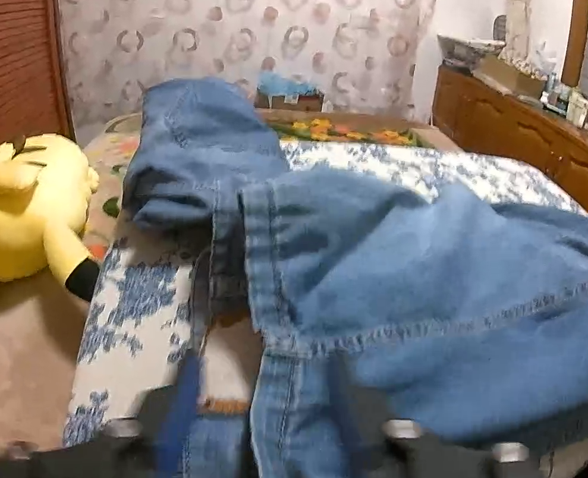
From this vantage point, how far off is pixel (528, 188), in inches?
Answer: about 19.7in
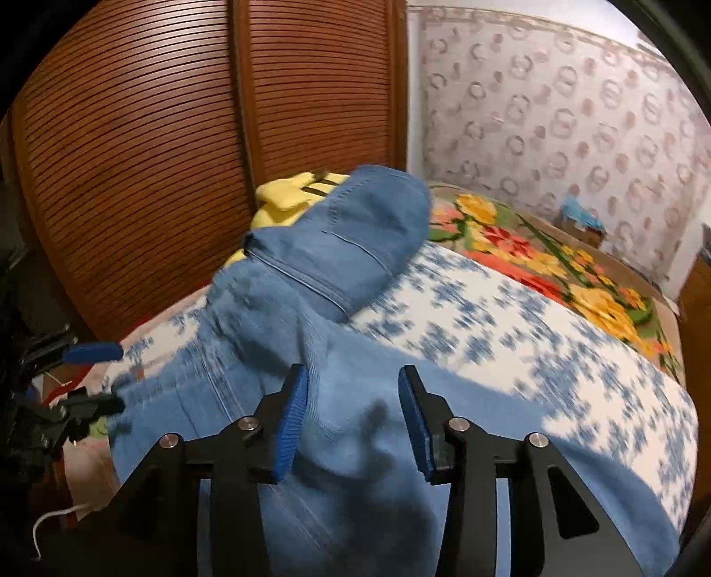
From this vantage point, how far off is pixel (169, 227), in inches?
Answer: about 24.2in
